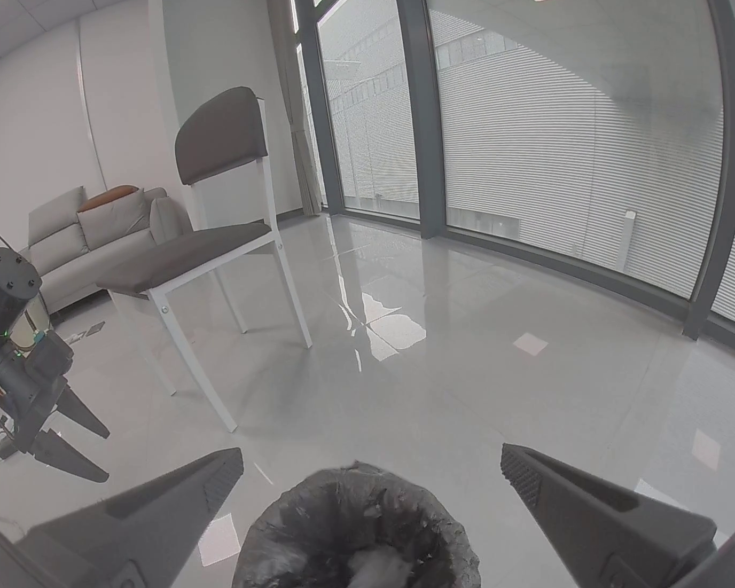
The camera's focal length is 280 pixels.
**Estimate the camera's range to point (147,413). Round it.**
Estimated at 69 cm.

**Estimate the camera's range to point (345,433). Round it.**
Estimated at 59 cm.

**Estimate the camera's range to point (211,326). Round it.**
Estimated at 114 cm.

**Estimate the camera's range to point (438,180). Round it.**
Estimated at 163 cm.

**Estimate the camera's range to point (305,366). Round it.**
Estimated at 82 cm.

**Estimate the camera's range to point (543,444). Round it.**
Estimated at 47 cm.

